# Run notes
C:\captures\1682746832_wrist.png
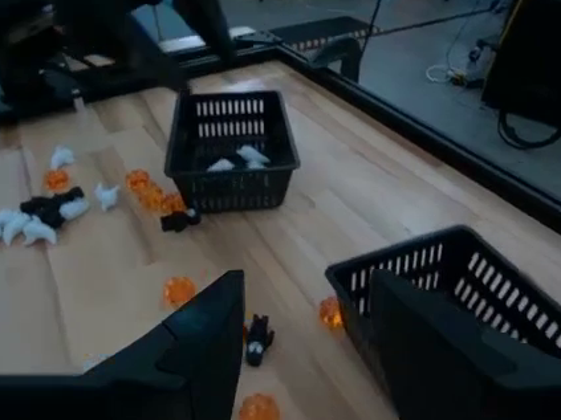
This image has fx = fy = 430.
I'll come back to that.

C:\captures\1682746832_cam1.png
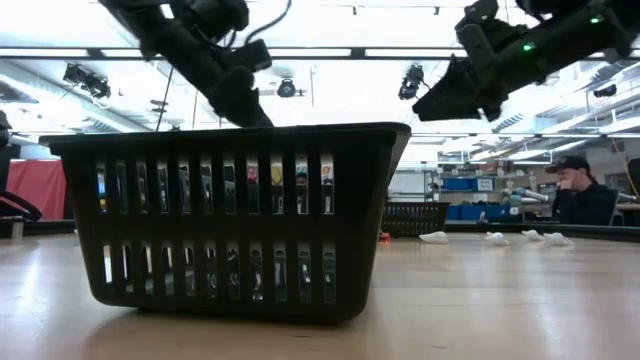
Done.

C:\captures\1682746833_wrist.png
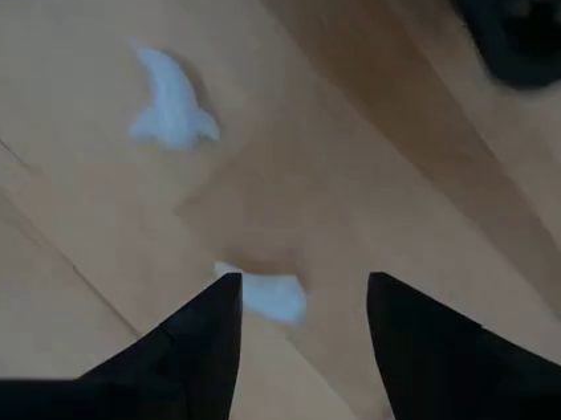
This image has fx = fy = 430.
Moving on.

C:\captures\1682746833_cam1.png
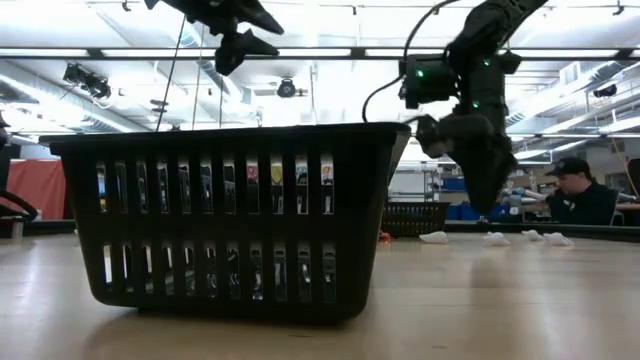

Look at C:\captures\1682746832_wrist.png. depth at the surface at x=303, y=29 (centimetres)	325
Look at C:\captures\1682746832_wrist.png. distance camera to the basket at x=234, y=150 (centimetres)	46
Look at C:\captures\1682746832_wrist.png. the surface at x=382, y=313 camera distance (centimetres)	10
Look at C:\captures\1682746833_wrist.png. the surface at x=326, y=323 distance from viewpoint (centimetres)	15
